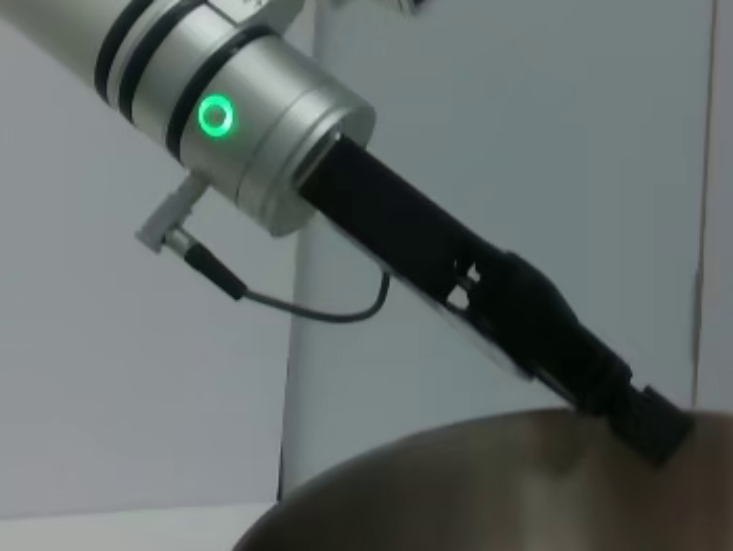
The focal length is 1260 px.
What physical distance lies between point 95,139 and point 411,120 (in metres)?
0.225

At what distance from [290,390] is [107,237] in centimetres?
20.2

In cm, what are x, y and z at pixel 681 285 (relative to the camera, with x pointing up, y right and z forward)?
(-0.6, 17.4, 70.8)

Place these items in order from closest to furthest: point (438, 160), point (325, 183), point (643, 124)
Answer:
point (325, 183), point (643, 124), point (438, 160)

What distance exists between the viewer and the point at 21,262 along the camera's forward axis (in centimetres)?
86.3

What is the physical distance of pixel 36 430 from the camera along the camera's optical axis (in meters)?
0.878

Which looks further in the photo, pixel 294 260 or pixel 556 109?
pixel 294 260

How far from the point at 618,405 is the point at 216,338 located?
565mm

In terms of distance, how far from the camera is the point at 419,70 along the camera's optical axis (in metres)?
0.900

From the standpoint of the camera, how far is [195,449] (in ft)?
3.137

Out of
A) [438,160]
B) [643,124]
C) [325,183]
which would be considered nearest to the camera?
[325,183]

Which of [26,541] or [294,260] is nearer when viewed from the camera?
[26,541]

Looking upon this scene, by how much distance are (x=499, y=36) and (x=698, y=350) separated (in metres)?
0.258

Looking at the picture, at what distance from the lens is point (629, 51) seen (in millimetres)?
746

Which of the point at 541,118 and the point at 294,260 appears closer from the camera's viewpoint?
the point at 541,118

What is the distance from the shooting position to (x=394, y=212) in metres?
0.433

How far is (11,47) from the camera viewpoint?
0.847 meters

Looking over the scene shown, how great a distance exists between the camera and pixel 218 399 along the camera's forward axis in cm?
96.5

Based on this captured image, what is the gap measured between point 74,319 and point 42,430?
79 millimetres

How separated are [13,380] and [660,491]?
1.796 ft

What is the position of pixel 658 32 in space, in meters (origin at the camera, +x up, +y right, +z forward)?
(0.139, 0.167, 0.729)

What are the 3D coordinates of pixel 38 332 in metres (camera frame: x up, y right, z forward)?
(-0.039, -0.227, 0.874)

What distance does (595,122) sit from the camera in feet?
2.511
